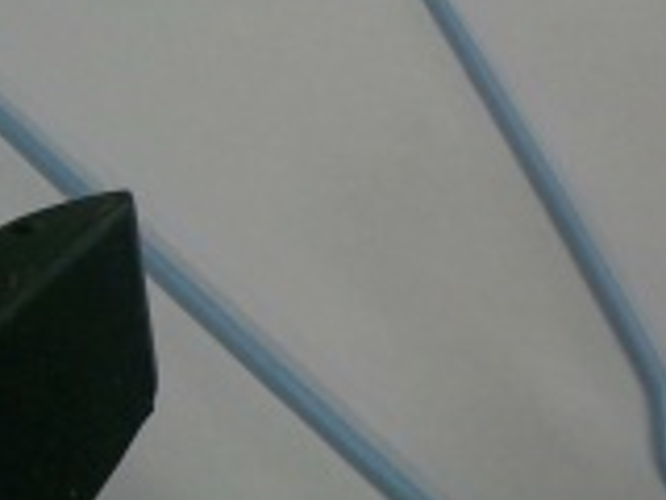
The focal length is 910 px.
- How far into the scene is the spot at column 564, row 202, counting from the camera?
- Approximately 0.202 m
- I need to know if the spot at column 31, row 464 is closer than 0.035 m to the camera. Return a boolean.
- False
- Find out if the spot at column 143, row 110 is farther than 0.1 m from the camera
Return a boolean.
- True
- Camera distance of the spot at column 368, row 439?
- Approximately 0.194 m
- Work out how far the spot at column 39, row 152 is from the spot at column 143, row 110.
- Approximately 0.028 m
